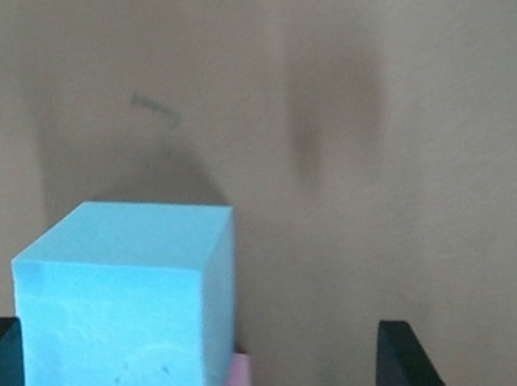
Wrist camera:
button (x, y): not in this picture
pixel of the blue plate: blue plate not visible
